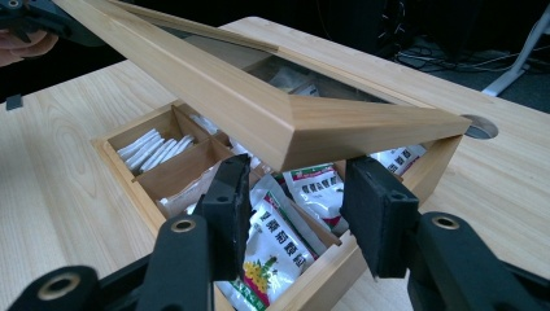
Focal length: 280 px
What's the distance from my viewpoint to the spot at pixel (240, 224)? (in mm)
76 millimetres.
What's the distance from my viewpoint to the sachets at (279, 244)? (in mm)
178 millimetres.
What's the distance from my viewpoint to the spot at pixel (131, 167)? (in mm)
244 millimetres.
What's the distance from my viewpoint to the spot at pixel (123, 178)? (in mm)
217 millimetres.
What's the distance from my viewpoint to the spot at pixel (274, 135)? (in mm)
70 millimetres.
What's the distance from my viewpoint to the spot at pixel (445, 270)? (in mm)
53 millimetres.
